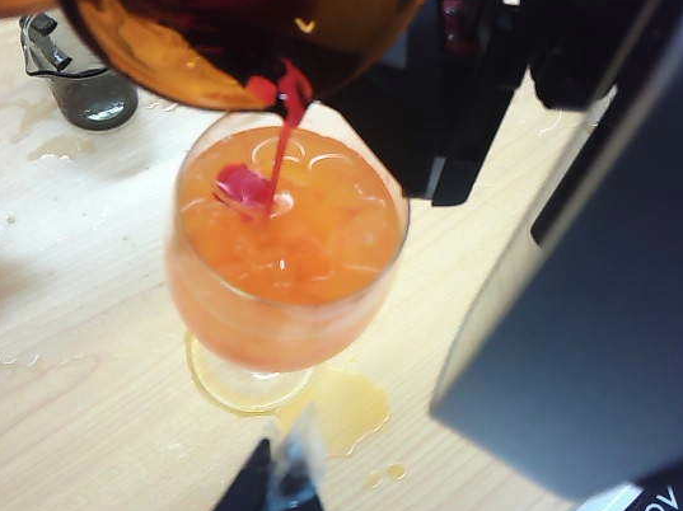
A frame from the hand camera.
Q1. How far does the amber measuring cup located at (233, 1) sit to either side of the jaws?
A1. left by 0.9 centimetres

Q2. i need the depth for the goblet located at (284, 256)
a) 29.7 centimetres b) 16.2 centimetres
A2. b

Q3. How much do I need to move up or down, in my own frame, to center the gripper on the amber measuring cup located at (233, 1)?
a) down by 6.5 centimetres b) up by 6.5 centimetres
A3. b

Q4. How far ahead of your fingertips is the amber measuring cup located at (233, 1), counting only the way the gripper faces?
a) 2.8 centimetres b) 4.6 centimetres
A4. b

